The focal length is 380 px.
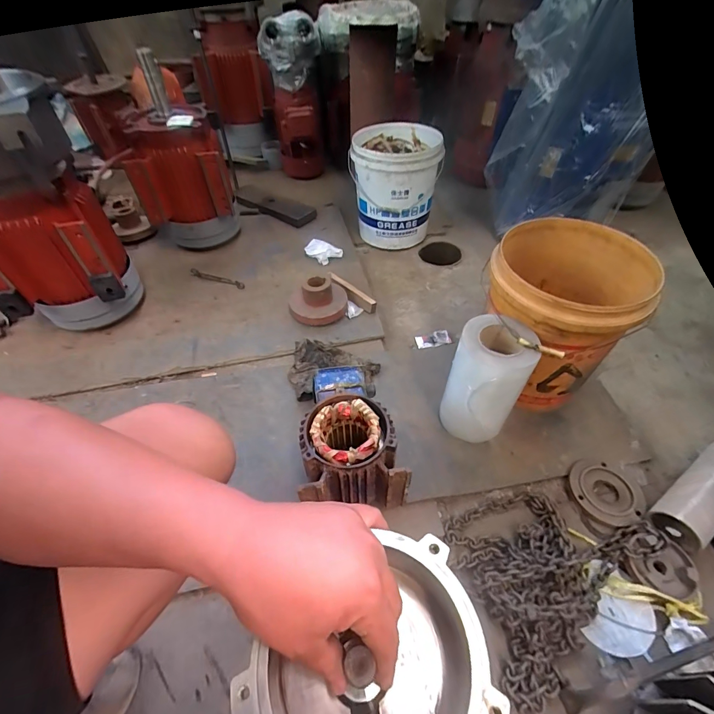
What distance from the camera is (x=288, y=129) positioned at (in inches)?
54.42

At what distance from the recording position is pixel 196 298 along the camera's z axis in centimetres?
116.5

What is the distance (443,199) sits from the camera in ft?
4.93

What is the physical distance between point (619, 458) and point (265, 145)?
1.70m

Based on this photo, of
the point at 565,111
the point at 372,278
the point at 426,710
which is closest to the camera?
the point at 426,710

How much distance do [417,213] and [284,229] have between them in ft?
1.68

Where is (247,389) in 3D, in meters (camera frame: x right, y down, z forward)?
(-0.267, 0.080, 0.916)

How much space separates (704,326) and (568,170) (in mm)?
592

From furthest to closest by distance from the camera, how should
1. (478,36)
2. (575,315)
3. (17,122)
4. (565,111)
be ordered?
(478,36) → (565,111) → (17,122) → (575,315)

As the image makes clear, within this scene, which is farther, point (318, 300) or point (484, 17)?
point (484, 17)

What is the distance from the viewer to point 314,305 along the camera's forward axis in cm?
102.8

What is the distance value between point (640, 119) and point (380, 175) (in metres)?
0.64

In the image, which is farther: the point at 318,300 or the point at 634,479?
the point at 318,300

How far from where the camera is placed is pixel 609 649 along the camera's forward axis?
1.934ft

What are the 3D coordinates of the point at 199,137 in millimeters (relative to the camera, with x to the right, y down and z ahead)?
(-449, -624, 1067)

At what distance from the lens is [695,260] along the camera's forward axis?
1.22 metres

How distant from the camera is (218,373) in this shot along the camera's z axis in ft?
3.14

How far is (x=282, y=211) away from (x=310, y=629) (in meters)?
1.42

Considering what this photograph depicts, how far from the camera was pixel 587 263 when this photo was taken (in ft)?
2.75

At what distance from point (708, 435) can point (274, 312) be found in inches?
43.52

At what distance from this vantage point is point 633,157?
3.233 feet

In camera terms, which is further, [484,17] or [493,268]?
[484,17]

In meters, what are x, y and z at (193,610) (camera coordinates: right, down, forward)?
(-0.273, 0.423, 0.624)
